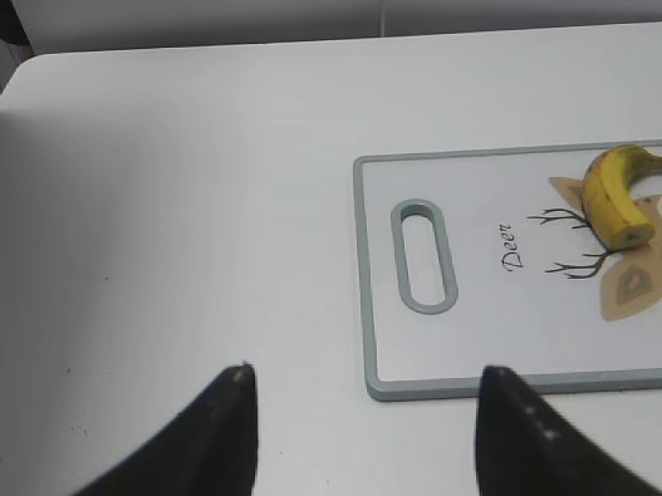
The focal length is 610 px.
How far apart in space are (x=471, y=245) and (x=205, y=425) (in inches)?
15.09

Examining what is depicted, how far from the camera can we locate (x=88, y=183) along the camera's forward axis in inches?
21.34

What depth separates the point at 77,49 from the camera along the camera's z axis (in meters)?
0.72

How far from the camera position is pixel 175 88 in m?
0.63

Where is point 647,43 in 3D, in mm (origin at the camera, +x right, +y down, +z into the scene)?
(328, -212, 634)

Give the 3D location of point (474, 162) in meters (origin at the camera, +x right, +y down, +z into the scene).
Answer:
(0.121, -0.072, 0.518)

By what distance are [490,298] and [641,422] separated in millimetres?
117

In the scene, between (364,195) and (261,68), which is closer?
(364,195)

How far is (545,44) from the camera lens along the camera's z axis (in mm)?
646

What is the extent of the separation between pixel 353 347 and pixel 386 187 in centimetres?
15.3

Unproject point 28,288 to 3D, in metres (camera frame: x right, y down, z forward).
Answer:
(-0.222, 0.030, 0.466)

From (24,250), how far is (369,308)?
0.907 ft

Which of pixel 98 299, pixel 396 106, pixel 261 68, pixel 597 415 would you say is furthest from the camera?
pixel 261 68

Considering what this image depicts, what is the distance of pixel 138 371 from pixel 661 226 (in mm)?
386

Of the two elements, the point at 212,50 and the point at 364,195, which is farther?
the point at 212,50

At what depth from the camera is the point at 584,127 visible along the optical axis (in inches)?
21.54

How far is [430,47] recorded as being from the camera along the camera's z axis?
2.156 feet

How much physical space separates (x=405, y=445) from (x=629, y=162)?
0.923ft

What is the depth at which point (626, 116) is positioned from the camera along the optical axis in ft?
1.82

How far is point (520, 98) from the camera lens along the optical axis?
583 millimetres

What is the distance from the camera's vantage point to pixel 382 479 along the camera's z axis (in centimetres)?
34.9

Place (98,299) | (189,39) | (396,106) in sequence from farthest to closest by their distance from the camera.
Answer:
1. (189,39)
2. (396,106)
3. (98,299)
